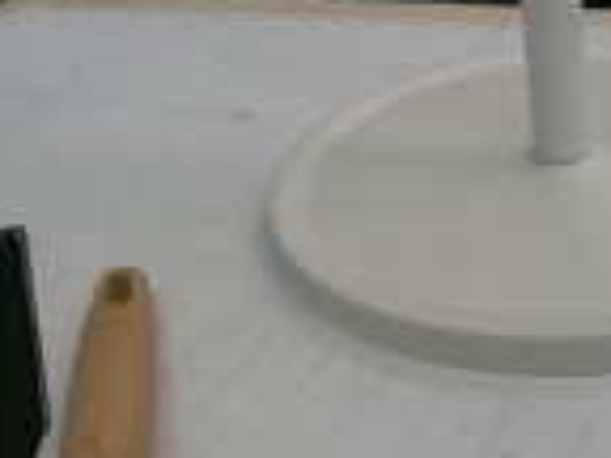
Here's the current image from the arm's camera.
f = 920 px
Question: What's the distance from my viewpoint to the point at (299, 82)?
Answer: 453 millimeters

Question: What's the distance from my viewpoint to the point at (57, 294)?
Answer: 322 millimeters

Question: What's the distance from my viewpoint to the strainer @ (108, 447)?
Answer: 219 millimeters

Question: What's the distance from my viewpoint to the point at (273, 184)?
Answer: 361 millimeters

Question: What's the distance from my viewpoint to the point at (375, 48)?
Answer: 472 millimeters

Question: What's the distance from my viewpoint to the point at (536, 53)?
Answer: 294 millimeters

